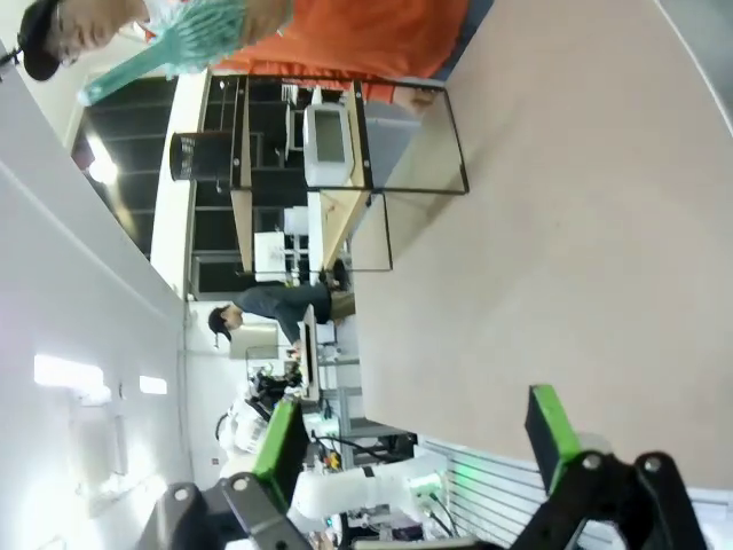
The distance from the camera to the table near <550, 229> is forty-one centimetres.
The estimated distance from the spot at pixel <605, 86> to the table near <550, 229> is sixteen centimetres.
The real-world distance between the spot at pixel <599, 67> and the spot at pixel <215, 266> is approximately six hundred fifty-eight centimetres.
